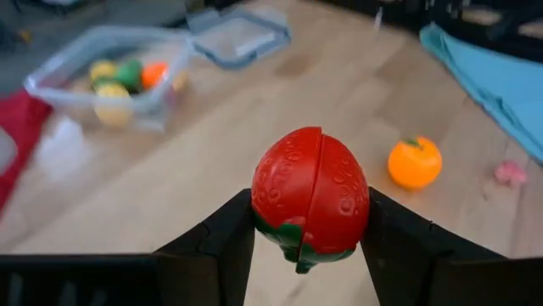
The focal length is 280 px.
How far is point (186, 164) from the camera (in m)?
0.332
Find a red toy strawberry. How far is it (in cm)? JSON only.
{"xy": [310, 195], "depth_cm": 7.9}
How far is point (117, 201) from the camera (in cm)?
29.7
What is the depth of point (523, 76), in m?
0.437
